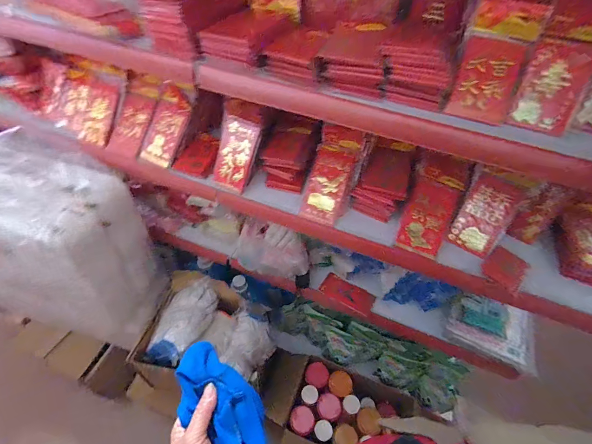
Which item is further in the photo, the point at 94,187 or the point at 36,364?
the point at 36,364

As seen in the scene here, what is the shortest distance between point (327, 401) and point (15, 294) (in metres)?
1.139

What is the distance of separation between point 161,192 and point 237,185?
0.424 m

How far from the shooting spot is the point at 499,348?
809 mm

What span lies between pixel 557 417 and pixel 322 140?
933mm

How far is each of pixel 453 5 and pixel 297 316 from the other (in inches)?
38.05

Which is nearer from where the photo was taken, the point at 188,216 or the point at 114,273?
the point at 114,273

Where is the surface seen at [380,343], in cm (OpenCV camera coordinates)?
(29.2, 41.8, 105.6)

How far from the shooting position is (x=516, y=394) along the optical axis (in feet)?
2.780

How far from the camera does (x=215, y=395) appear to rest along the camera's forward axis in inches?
15.00

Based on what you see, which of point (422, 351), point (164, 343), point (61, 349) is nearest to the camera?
point (164, 343)

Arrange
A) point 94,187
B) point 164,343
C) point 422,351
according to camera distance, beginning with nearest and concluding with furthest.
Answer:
point 94,187
point 164,343
point 422,351

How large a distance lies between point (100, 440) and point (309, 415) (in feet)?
2.379

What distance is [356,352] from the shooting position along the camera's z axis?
1.105 meters

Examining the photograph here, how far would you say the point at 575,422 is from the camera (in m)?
0.776

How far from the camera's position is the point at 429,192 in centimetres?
67.7

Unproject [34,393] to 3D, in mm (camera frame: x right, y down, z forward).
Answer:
(-919, 603, 1078)

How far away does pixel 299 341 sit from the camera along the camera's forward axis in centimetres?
118.2

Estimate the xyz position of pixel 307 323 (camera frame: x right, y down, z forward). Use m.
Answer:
(0.044, 0.376, 1.130)

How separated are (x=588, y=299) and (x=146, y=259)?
1120mm

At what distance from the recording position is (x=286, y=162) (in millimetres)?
743

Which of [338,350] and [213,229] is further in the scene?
[338,350]

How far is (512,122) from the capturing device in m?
0.459
